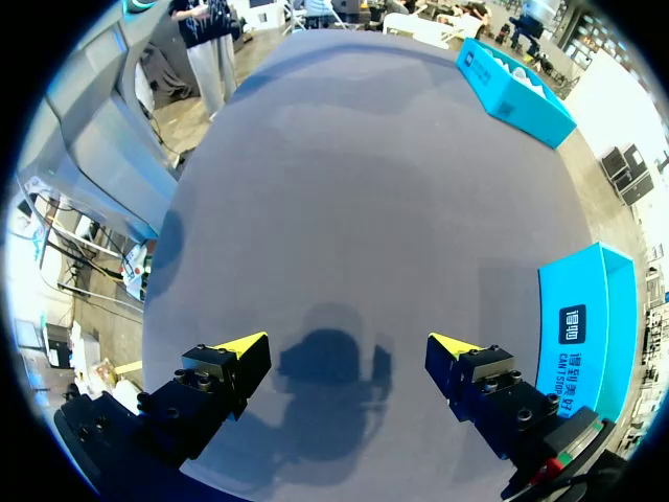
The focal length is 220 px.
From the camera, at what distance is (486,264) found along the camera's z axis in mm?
274

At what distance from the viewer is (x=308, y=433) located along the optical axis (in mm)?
201

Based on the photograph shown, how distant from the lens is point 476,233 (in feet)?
0.943

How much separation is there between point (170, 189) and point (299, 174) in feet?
1.864

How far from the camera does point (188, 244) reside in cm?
26.0

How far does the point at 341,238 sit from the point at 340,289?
2.47 inches

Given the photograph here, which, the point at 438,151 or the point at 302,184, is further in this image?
the point at 438,151

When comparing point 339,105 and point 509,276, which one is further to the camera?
point 339,105

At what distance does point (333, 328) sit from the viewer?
0.242m

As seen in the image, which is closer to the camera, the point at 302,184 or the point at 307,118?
the point at 302,184

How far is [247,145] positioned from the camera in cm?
31.5

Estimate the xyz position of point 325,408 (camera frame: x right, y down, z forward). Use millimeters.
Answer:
(-28, 178, 213)

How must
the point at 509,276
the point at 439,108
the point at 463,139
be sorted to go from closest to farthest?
the point at 509,276, the point at 463,139, the point at 439,108

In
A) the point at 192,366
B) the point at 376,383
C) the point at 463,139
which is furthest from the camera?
the point at 463,139

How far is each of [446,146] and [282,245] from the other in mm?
327

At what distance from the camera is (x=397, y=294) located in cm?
25.7

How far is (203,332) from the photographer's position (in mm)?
228

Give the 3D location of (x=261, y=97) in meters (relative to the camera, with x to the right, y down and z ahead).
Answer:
(-0.192, -0.350, 0.362)

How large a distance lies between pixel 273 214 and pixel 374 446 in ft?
1.089

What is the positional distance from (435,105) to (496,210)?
0.912 feet

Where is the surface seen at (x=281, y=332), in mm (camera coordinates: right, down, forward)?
(-79, 87, 237)

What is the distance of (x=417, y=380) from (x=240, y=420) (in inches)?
9.11

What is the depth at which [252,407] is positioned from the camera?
0.206m
